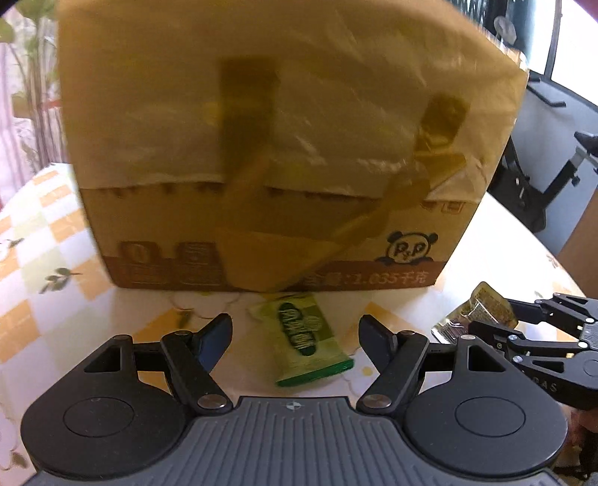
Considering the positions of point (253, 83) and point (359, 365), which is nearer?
point (253, 83)

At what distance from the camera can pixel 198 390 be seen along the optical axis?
0.213 ft

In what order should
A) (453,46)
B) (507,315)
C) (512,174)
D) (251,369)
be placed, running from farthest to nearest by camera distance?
(512,174) > (507,315) > (251,369) > (453,46)

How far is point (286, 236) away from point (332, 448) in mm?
144

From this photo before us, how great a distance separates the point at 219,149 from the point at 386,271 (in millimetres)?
158

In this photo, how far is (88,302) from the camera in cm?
18.4

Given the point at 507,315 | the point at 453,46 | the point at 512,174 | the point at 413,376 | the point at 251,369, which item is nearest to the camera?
the point at 413,376

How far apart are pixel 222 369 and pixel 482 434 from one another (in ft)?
0.522

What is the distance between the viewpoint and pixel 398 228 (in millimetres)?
190

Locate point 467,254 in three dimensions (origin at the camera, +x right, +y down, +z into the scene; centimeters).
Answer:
(21.2, 0.1, 29.4)

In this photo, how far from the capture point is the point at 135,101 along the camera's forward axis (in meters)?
0.110

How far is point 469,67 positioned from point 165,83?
0.542ft

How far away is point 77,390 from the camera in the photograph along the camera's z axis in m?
0.052

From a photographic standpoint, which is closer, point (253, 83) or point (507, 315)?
point (253, 83)

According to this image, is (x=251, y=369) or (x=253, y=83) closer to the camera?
(x=253, y=83)

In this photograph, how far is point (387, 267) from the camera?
0.216m

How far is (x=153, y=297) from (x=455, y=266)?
0.301 m

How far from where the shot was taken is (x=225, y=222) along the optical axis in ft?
0.550

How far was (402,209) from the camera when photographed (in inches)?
6.89

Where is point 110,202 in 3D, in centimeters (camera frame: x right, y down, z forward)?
(-11.6, -3.3, 14.7)

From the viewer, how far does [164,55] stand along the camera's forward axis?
3.81 inches

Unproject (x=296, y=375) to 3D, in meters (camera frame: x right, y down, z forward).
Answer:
(0.002, 0.074, 0.159)

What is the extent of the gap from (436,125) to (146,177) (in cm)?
17.1
